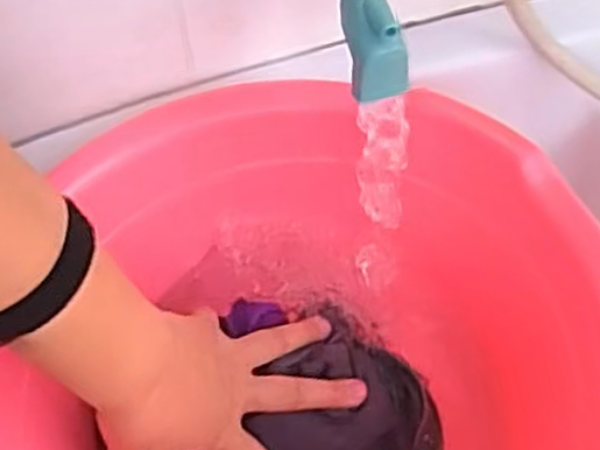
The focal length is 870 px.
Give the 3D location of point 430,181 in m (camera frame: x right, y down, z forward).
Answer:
(0.088, -0.029, 0.582)

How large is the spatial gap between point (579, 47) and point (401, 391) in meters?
0.28

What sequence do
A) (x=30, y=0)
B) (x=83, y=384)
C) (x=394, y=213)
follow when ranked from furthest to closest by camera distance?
(x=394, y=213) → (x=30, y=0) → (x=83, y=384)

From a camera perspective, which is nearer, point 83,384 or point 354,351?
point 83,384

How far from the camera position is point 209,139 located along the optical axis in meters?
0.59

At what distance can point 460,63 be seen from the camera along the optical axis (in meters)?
0.61

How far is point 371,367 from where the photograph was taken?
61.0 cm

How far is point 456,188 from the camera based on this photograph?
57.4cm

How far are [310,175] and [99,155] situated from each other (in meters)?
0.15

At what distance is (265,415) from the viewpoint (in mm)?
570

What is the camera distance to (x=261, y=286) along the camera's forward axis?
0.63m

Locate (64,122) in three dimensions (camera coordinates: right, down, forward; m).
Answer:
(-0.153, -0.068, 0.588)

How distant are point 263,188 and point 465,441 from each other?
22.0cm

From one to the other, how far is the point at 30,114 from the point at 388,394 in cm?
29.7

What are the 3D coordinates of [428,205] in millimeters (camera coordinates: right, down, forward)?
(87, -13, 590)

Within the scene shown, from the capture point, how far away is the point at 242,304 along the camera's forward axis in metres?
0.61

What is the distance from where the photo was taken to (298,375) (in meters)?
0.58

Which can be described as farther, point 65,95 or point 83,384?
point 65,95

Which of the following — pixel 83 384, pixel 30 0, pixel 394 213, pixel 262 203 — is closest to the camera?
pixel 83 384

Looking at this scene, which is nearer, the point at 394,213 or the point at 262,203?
the point at 394,213

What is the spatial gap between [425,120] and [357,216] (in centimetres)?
11.5

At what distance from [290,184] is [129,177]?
115 mm

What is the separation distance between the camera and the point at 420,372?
0.62 meters
